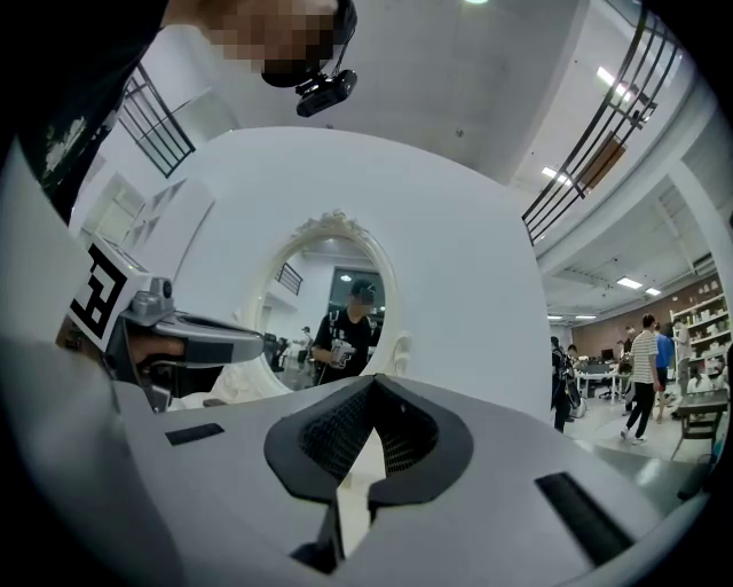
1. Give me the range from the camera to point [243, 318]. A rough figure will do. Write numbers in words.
Five hundred twelve millimetres
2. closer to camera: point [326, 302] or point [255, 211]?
Point [326, 302]
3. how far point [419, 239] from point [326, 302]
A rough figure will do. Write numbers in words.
Four hundred one millimetres
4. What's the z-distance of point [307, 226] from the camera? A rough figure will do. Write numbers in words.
Six hundred four millimetres
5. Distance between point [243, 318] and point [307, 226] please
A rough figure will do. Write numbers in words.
Four hundred three millimetres
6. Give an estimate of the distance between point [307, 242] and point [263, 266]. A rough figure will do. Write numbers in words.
One hundred eighty-eight millimetres
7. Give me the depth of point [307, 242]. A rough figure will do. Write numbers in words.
Six hundred twenty-four millimetres
